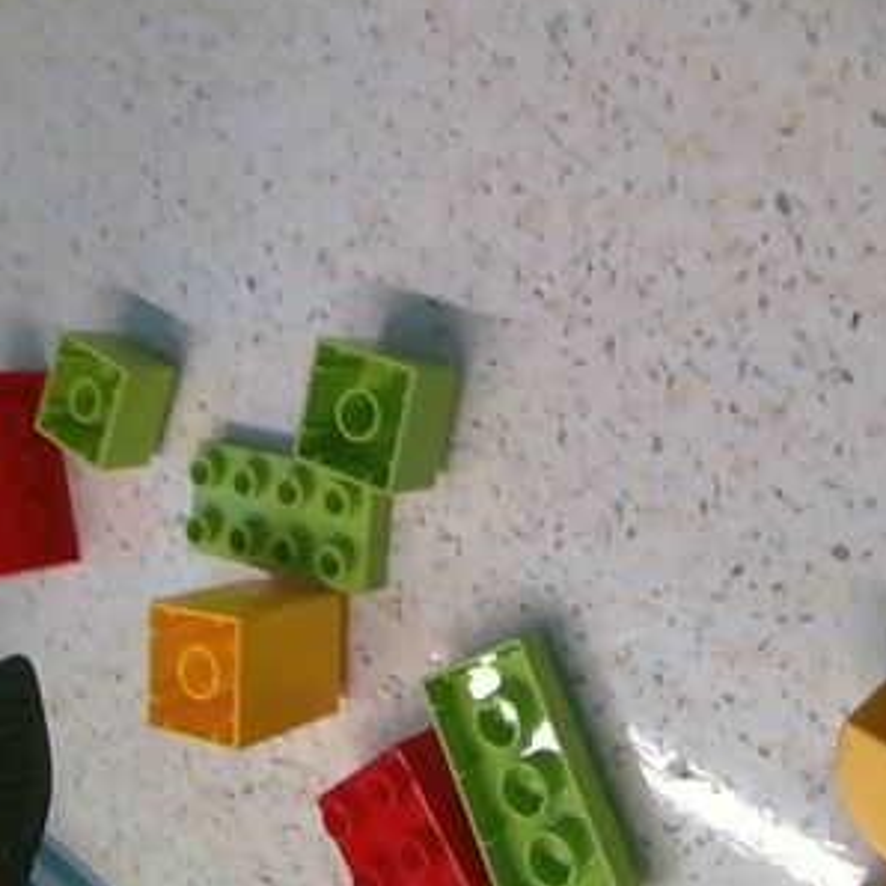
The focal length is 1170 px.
1. Confirm or deny: the orange brick at <245, 661> is wider than 7 cm.
Nope
2. How far does the green brick at <539, 786> lie from the point of view of this shot in centimeters? Number only.
26.4
3. what is distance of the orange brick at <245, 661> to the camera
In centimeters, please. Number only.
27.6
